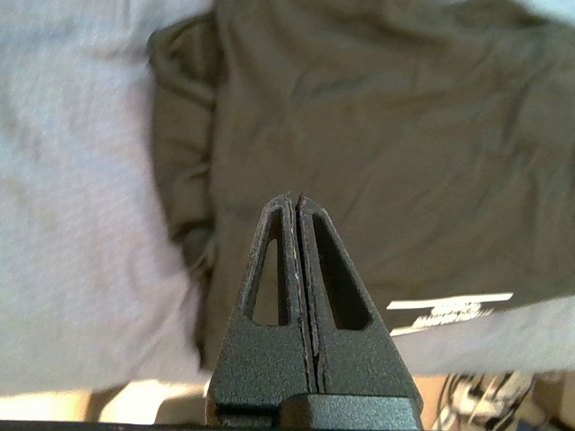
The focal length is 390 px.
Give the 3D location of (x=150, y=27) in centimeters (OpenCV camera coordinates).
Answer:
(-10.1, -13.7, 27.6)

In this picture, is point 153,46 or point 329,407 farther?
point 153,46

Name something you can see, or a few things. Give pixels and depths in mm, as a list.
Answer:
- shirt (384, 149): 353 mm

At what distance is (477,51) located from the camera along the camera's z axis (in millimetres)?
390

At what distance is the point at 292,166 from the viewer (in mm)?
306

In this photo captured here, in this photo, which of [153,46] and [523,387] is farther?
[523,387]

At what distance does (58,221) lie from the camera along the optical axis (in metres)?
0.25

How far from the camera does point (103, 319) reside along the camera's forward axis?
27.1 centimetres

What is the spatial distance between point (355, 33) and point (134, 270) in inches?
10.25

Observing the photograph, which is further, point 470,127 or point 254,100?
point 470,127

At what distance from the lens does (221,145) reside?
0.889ft

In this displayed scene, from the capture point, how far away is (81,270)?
25.7 centimetres

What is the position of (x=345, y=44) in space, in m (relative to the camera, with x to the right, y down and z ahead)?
(0.047, -0.141, 0.325)

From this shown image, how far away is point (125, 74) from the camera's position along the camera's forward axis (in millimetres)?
270

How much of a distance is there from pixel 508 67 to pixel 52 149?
42.4cm

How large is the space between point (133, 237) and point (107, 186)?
0.04 m

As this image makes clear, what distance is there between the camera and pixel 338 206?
33.7 cm

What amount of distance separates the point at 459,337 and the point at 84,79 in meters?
0.44
